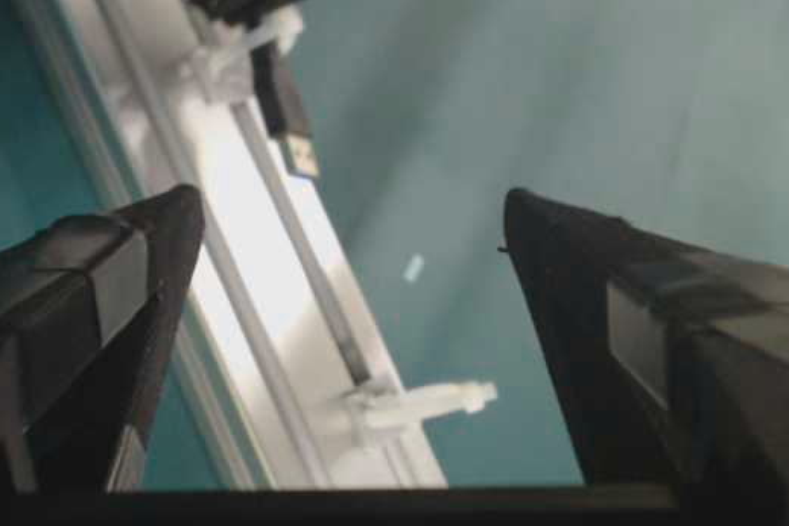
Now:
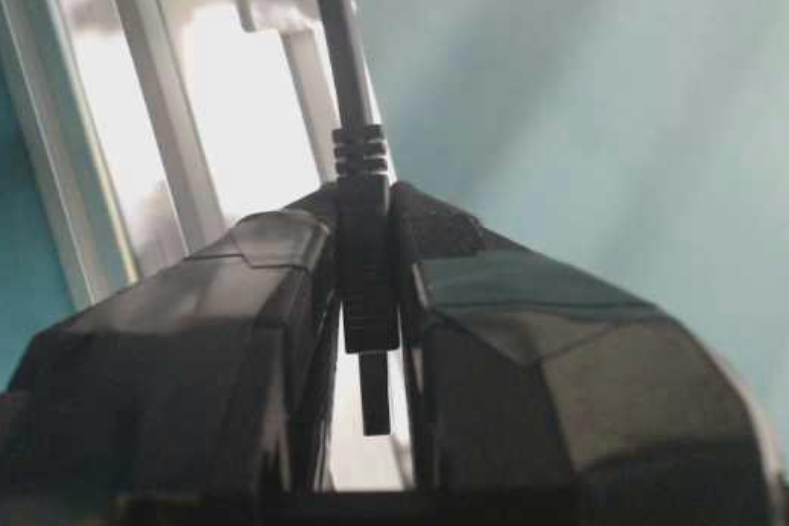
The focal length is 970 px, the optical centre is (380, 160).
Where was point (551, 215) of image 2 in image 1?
[432, 213]
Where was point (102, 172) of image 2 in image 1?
[140, 186]
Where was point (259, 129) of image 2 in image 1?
[223, 159]
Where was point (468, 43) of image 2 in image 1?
[357, 109]
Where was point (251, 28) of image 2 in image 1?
[211, 103]
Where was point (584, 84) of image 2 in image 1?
[444, 128]
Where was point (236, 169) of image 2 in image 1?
[213, 181]
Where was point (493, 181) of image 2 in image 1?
[387, 194]
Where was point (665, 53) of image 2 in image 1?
[503, 103]
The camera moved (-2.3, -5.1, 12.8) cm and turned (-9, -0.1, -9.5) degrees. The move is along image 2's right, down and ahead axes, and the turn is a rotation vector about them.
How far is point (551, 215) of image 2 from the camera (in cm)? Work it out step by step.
Match in image 1: (432, 213)
Lens distortion: small
Without the rotation = (432, 213) rotated by (9, 0.1, 9.5) degrees = (437, 69)
Disparity in y = 69 − 215 = -146 px
Pixels from centre = 69 − 160 = -91 px
Depth = (focal length × move down − pixels from centre × move ahead) ÷ disparity = (970 × (-5.1) − (-91) × 12.8) ÷ (-146) = (-4947 − (-1164.8)) ÷ (-146) = -3782.2 ÷ (-146) = 25.9 cm
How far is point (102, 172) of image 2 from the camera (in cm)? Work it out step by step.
Match in image 1: (140, 186)
Lens distortion: small
Without the rotation = (140, 186) rotated by (9, 0.1, 9.5) degrees = (151, -7)
Disparity in y = -7 − 172 = -179 px
Pixels from centre = -7 − 160 = -167 px
Depth = (focal length × move down − pixels from centre × move ahead) ÷ disparity = (970 × (-5.1) − (-167) × 12.8) ÷ (-179) = (-4947 − (-2137.6)) ÷ (-179) = -2809.4 ÷ (-179) = 15.7 cm
